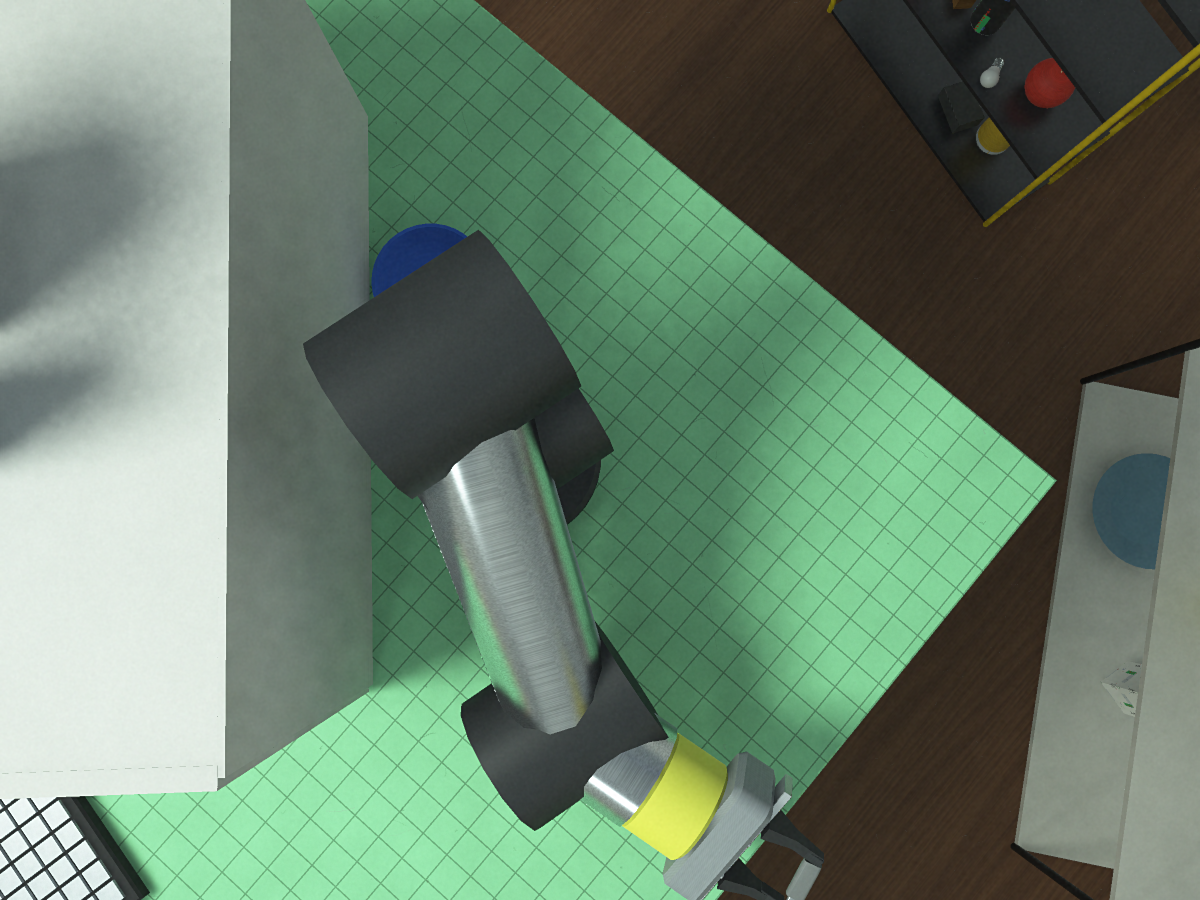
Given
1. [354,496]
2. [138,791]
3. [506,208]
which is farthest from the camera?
[506,208]

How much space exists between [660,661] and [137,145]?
517 mm

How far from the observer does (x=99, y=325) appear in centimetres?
46.5

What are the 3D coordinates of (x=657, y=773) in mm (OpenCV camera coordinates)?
(39, 218, 604)

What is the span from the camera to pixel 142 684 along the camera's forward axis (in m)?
0.446

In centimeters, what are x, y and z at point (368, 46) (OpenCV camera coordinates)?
(-20.4, -35.5, 78.9)

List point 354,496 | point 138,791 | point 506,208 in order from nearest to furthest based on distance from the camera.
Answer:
point 138,791 < point 354,496 < point 506,208

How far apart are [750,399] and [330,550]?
36.0 cm

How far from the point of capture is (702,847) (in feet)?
2.004

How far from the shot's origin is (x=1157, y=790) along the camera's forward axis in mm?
1311

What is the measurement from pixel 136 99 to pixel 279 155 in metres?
0.090

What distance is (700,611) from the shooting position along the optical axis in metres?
0.739

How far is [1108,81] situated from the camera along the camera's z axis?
130.9cm

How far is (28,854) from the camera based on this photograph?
70.2 centimetres

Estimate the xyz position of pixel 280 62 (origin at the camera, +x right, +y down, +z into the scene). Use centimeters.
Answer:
(-20.0, -24.2, 56.0)

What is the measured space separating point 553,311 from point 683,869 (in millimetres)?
444

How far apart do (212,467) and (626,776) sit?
0.335m

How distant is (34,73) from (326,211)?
0.201 meters

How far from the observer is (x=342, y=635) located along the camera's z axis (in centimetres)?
65.1

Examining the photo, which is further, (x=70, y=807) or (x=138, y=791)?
(x=70, y=807)

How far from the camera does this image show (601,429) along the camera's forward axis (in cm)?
53.5
